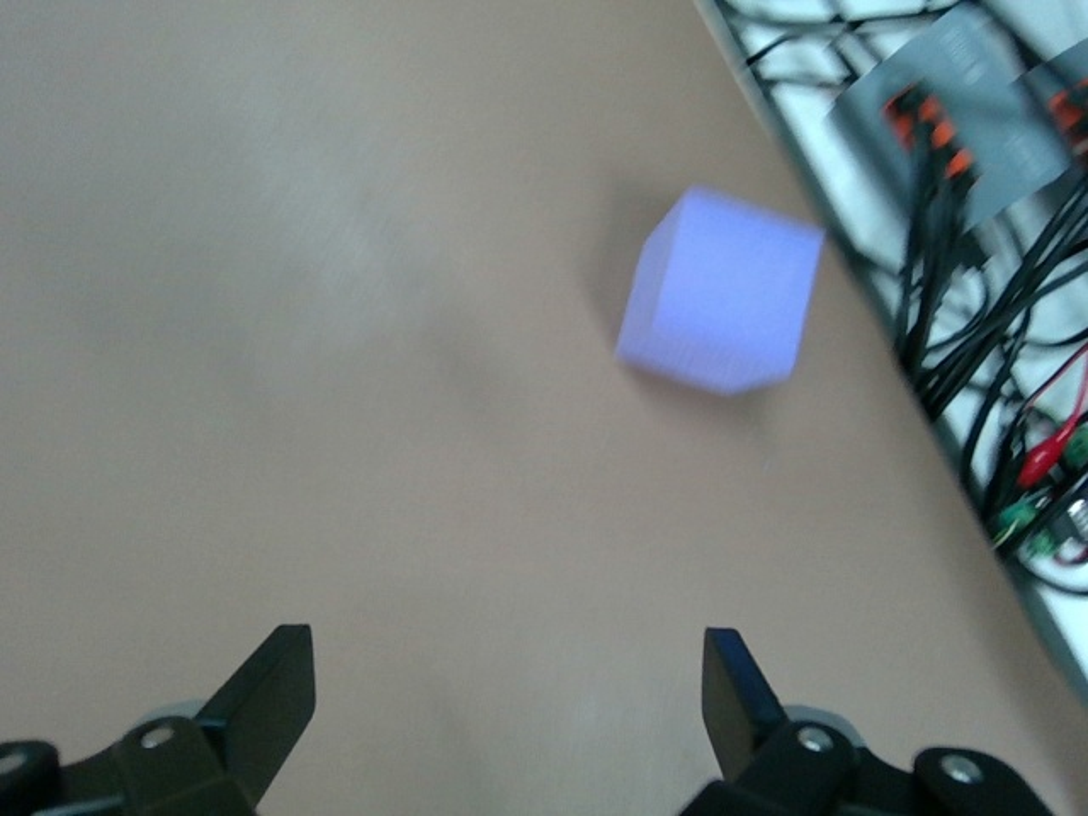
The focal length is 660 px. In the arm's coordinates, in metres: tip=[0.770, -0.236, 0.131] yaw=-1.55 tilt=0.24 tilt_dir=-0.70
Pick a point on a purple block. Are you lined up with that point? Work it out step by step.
Purple block: at (726, 267)
Where the gripper would land: (479, 580)
Gap right in the picture ≈ 0.095 m
Gap up in the picture ≈ 0.128 m
Picture right, in the arm's axes = (cos(yaw), sin(yaw)) = (cos(-1.55), sin(-1.55)) = (0.021, -1.000)
Picture up, in the arm's axes = (-sin(yaw), cos(yaw)) = (1.000, 0.021)
Move = gap right × picture right + gap up × picture up = 0.095 × (0.021, -1.000) + 0.128 × (1.000, 0.021) = (0.130, -0.092) m
New position = tip + move = (0.770, -0.236) + (0.130, -0.092) = (0.900, -0.328) m
Distance to move = √(0.130² + (-0.092)²) = 0.159 m
Lined up (within 0.02 m)? 0.159 ≥ 0.02, so no
